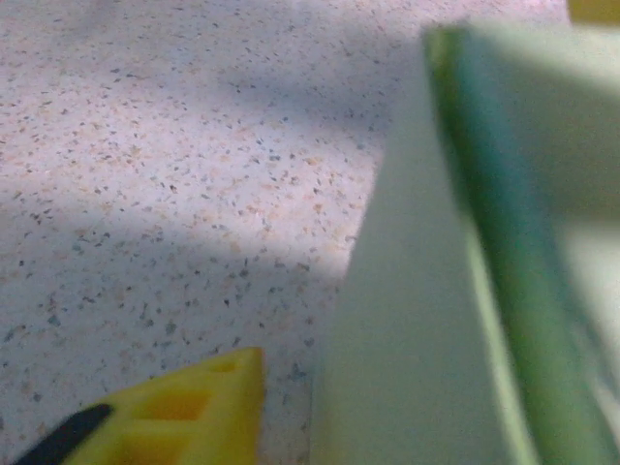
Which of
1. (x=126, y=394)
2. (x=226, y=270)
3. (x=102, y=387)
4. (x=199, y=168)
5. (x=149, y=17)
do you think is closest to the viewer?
(x=126, y=394)

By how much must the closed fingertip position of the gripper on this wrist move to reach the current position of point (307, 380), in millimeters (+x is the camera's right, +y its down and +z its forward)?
(-2, 9, 18)

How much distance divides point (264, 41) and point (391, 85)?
8.2 centimetres

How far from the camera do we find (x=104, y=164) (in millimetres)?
157

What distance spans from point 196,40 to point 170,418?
0.705ft

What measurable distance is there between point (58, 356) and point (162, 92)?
133 mm

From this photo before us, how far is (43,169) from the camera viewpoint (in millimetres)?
152

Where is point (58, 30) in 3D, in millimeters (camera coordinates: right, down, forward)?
(-146, -117, 217)

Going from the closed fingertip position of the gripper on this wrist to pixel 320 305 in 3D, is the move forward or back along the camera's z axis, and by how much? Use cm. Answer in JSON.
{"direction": "forward", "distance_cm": 3.2}

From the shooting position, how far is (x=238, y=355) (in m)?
0.085

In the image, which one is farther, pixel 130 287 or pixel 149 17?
pixel 149 17

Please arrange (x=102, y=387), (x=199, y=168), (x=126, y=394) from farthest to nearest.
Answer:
(x=199, y=168)
(x=102, y=387)
(x=126, y=394)

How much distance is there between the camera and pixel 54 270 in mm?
126

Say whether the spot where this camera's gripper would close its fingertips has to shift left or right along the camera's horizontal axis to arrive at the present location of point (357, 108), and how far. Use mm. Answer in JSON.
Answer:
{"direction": "right", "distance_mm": 23}

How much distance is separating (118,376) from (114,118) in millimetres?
121

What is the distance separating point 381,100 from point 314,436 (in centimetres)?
16.2

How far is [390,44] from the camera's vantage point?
236 millimetres

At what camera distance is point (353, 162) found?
16.8 cm

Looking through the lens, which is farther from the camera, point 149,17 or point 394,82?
point 149,17

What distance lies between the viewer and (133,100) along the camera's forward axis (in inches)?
7.21

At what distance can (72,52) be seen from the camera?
204 millimetres

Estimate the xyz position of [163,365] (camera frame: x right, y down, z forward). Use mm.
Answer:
(-43, 39, 110)

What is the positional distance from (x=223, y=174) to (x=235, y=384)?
104mm

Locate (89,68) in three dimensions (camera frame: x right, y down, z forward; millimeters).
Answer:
(-116, -86, 196)

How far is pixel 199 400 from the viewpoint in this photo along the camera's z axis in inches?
2.76

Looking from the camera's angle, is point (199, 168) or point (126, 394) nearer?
point (126, 394)

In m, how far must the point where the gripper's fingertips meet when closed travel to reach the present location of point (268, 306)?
0.036
